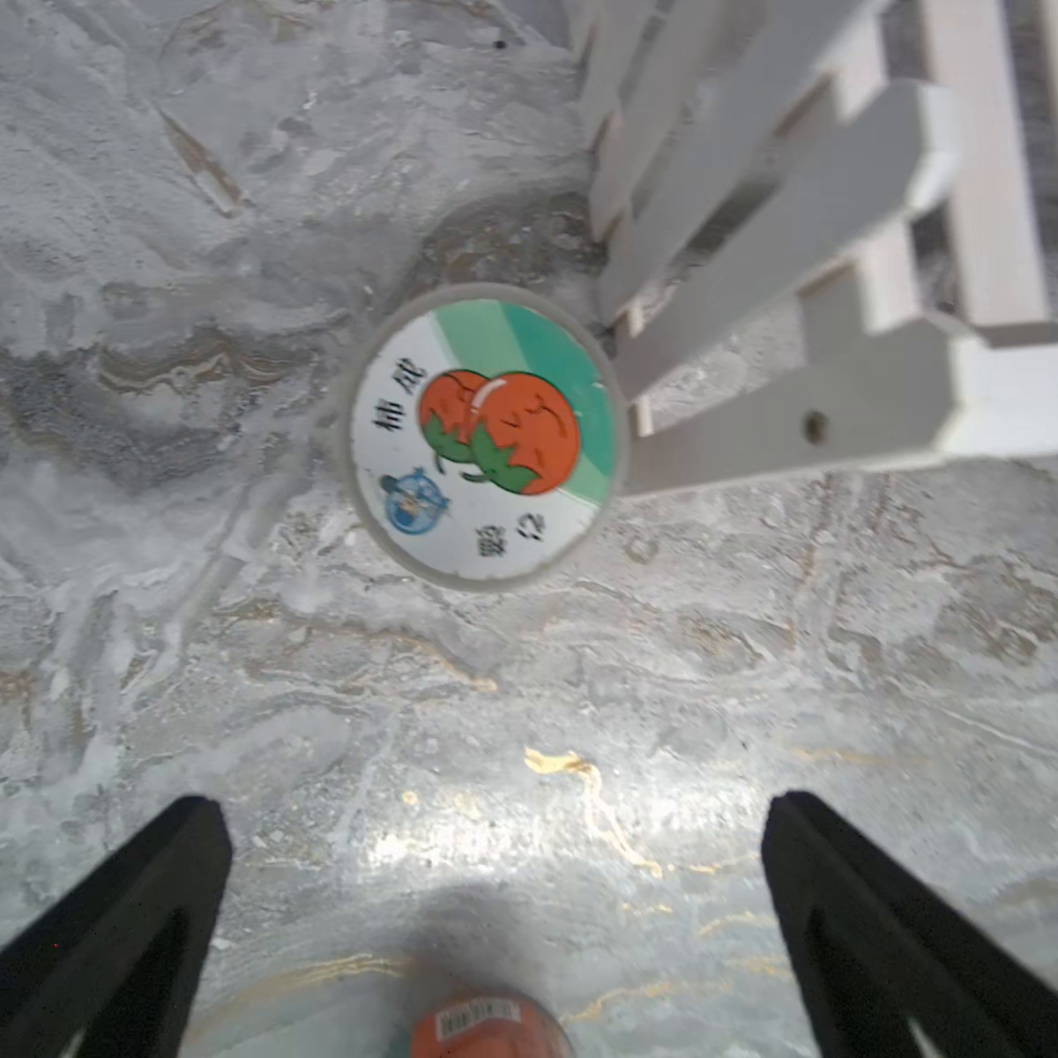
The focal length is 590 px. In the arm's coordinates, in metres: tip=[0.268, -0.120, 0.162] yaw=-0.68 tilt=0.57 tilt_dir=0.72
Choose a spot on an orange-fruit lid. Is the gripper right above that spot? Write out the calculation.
Orange-fruit lid: pixel (485, 434)
Spot straight below the gripper: (459, 662)
Offset right in the image ≈ 0.004 m
Offset up in the image ≈ 0.073 m
Image right, in the arm's axes = (cos(yaw), sin(yaw)) = (cos(-0.68), sin(-0.68)) = (0.778, -0.629)
Image up, in the arm's axes = (-sin(yaw), cos(yaw)) = (0.629, 0.778)
Move = offset right * image right + offset up * image up = 0.004 * (0.778, -0.629) + 0.073 * (0.629, 0.778) = (0.049, 0.054) m
Goal = tip + move = (0.268, -0.120) + (0.049, 0.054) = (0.317, -0.066) m
Distance to move = sqrt(0.049^2 + 0.054^2) = 0.073 m
Lined up (within 0.02 m)? 0.073 >= 0.02, so no
